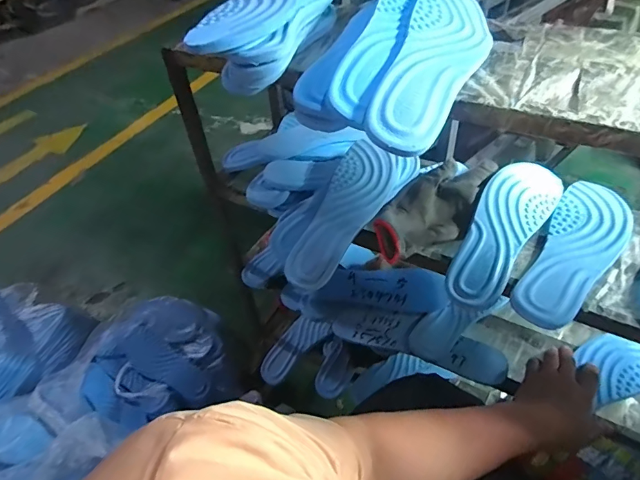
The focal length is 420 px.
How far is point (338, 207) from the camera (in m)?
0.535
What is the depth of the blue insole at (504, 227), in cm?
51.3
